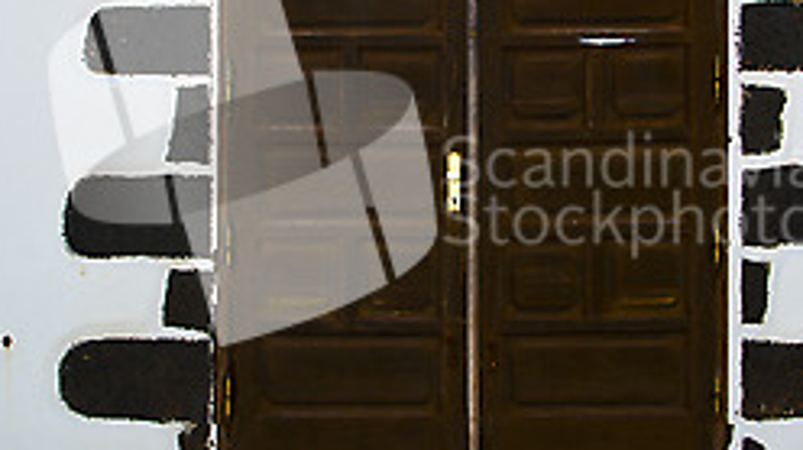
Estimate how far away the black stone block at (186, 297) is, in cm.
342.0
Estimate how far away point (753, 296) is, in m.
3.37
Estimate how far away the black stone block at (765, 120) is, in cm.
336.5
